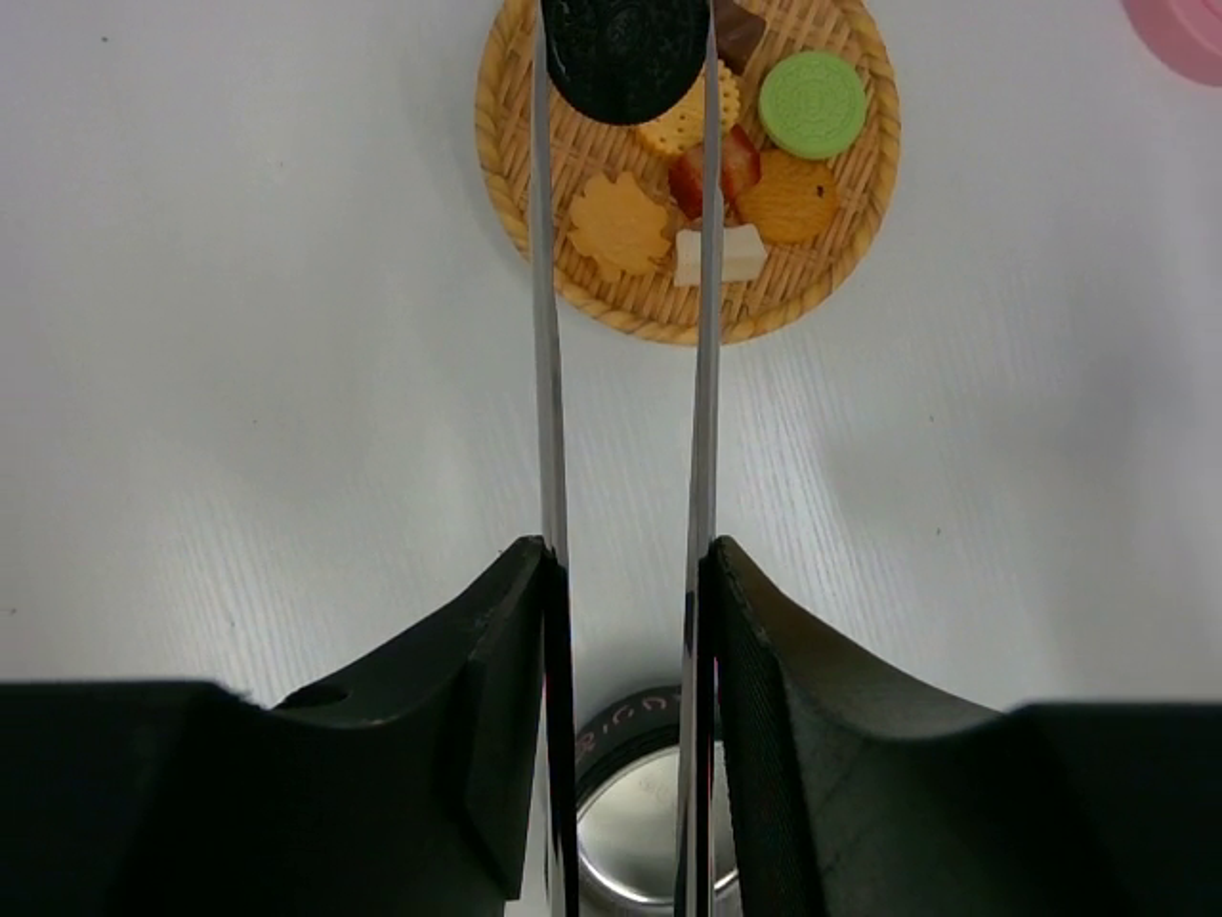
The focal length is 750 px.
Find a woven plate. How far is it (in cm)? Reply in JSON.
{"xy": [642, 306], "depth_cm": 31.3}
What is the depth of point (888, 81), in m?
0.313
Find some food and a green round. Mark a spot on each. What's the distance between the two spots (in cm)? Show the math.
Food: at (791, 205), depth ~ 31.5 cm
Green round: at (812, 96), depth ~ 30.8 cm
Offset across the image ~ 4.4 cm
Depth offset = 31.5 - 30.8 = 0.7 cm
Straight-line distance = sqrt(offset across the image**2 + depth offset**2) = sqrt(4.4**2 + 0.7**2) = 4.5 cm
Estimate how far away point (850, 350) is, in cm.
34.4
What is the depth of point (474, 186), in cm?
31.8
